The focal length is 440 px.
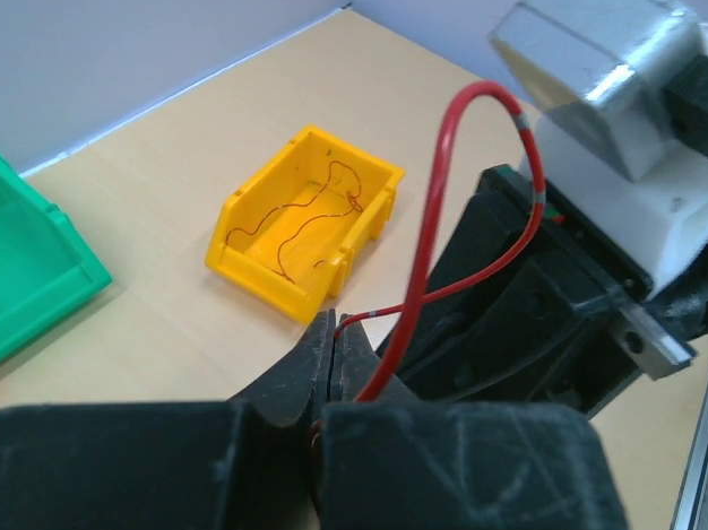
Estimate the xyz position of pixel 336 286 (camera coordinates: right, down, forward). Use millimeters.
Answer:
(-17, 21, 425)

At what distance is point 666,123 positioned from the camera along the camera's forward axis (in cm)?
9.8

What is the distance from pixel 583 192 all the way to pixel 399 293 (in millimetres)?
332

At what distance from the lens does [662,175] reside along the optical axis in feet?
0.368

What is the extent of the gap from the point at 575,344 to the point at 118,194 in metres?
0.491

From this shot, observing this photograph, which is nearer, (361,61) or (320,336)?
(320,336)

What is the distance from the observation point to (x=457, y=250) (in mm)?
151

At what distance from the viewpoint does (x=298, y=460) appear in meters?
0.050

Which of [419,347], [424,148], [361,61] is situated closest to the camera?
[419,347]

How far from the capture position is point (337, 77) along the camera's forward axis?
658 mm

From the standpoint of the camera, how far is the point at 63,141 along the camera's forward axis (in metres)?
0.508

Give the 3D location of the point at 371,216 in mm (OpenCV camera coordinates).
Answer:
(16, -45, 410)

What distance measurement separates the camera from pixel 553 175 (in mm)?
140

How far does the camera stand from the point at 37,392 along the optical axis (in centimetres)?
35.8

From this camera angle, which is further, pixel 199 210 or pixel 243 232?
pixel 199 210

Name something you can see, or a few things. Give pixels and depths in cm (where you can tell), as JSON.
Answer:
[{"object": "red wire", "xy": [434, 188]}, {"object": "thin reddish wire", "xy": [286, 239]}, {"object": "yellow bin", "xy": [234, 227], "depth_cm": 42.0}]

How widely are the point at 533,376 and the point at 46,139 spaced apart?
1.838ft

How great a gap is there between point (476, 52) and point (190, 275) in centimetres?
57.1
